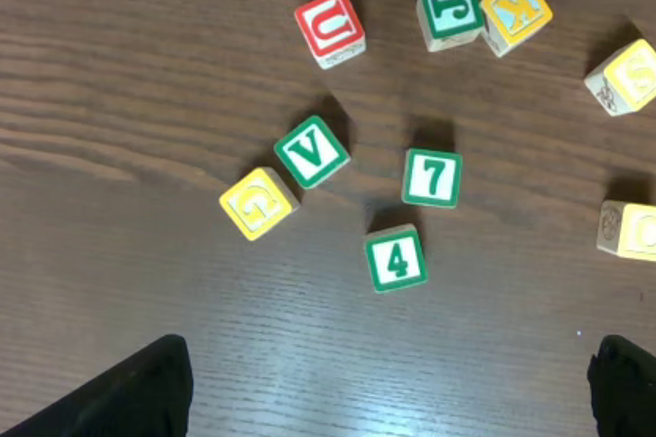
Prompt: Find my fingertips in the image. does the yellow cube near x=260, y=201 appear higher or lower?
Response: Higher

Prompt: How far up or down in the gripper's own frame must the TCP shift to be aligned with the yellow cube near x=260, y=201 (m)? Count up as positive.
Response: -0.060

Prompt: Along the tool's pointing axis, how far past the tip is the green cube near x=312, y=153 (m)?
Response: 0.188

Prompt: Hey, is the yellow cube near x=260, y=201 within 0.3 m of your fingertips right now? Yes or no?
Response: Yes

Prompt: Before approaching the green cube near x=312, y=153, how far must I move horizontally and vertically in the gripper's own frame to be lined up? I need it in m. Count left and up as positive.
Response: +0.041, -0.035

